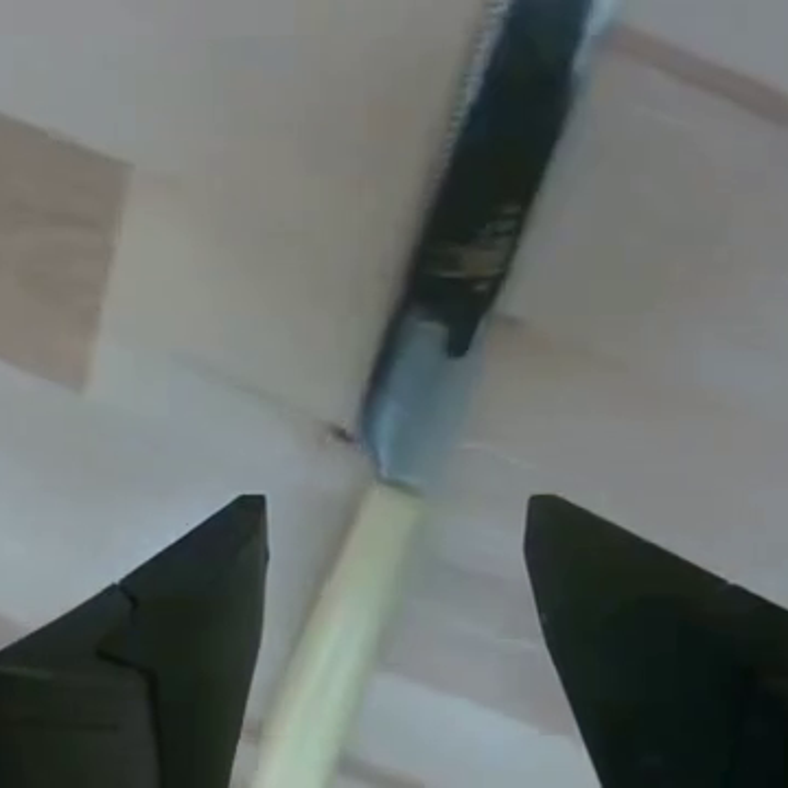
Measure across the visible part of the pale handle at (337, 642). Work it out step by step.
Actual size: about 1.6 cm
Edges: (305, 630), (375, 656)
Size in pixels = sqrt((375 - 305)^2 + (656 - 630)^2) = 75 px
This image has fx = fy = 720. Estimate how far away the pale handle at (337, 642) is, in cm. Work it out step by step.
Depth = focal length * actual size / size in pixels = 720 * 1.6 / 75 = 15.4 cm
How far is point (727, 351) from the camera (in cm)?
11.5
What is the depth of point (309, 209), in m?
0.115
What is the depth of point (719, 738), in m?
0.063
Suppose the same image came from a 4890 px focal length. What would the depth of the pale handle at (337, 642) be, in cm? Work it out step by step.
Depth = focal length * actual size / size in pixels = 4890 * 1.6 / 75 = 104.3 cm
